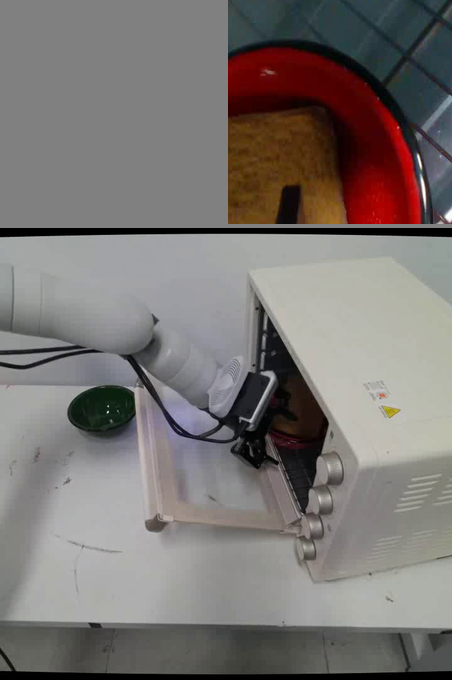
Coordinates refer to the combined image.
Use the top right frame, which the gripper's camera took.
the surface at (x=235, y=126) to the surface at (x=421, y=31) dist: 0.116 m
the surface at (x=396, y=116) camera range: 0.211 m
estimated depth of the surface at (x=359, y=39): 0.310 m
distant one of the surface at (x=236, y=30), the surface at (x=235, y=126): the surface at (x=236, y=30)
the surface at (x=268, y=119) depth (from camera): 0.253 m
